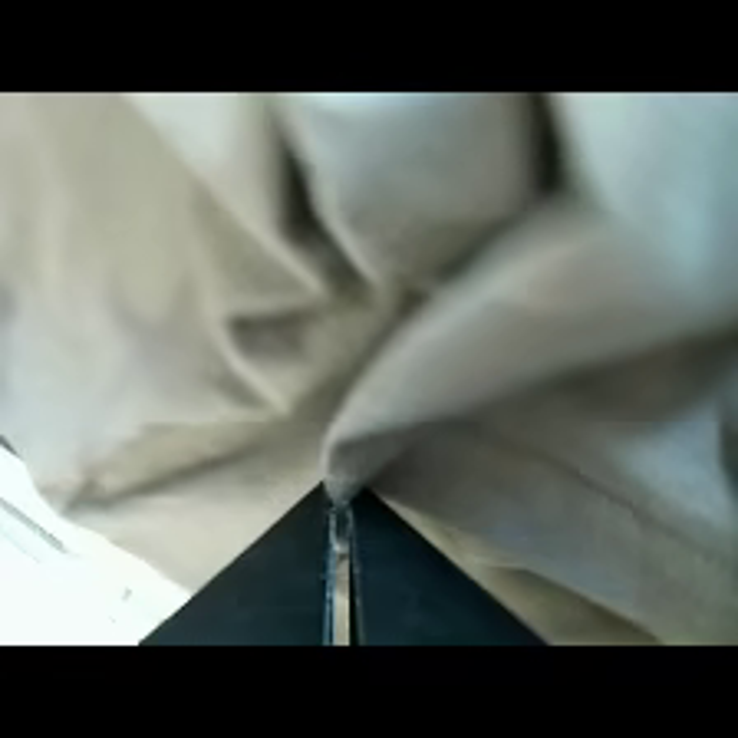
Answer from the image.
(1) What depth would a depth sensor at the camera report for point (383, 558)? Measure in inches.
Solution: 4.8 in
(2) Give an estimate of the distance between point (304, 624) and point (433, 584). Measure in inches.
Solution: 0.8 in
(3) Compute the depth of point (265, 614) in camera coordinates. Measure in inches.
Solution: 4.1 in
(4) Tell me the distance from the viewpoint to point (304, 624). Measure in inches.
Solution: 4.5 in
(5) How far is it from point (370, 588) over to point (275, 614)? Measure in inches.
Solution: 0.7 in
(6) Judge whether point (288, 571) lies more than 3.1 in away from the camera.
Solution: Yes
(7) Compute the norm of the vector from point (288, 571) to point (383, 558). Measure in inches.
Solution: 0.6 in
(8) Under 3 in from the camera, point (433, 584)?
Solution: No
